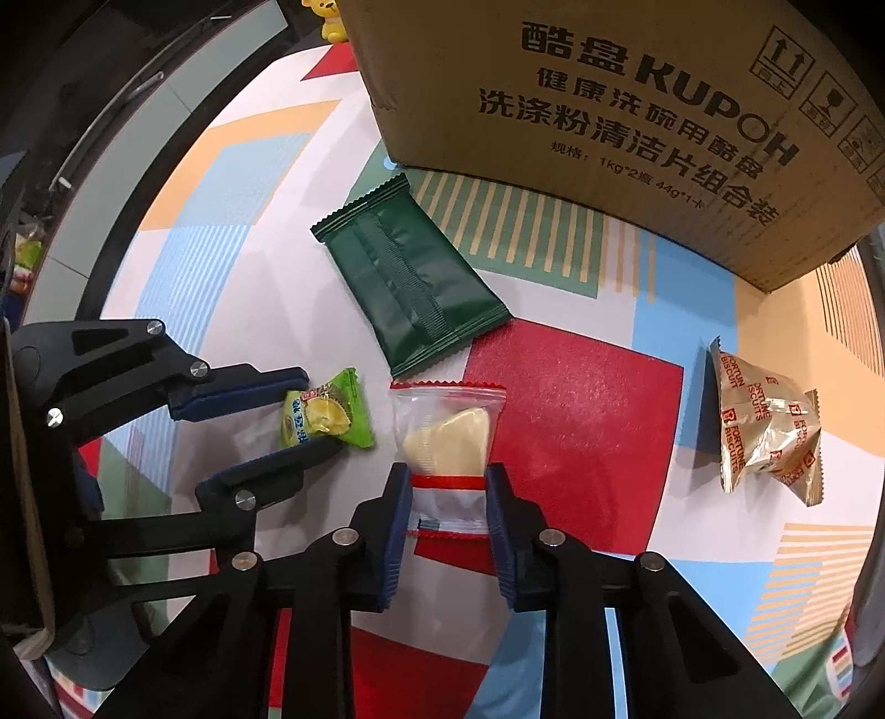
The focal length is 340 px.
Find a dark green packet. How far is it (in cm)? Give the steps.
Location: (410, 277)
Endpoints: (357, 303), (455, 247)
Apparent size = √((455 - 357)² + (303 - 247)²) = 113 px
True size ≈ 4.8 cm
Distance from the camera = focal length × true size / apparent size = 340 × 4.8 / 113 = 14.4 cm
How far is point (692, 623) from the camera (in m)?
0.04
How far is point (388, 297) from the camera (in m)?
0.14
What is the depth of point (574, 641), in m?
0.05
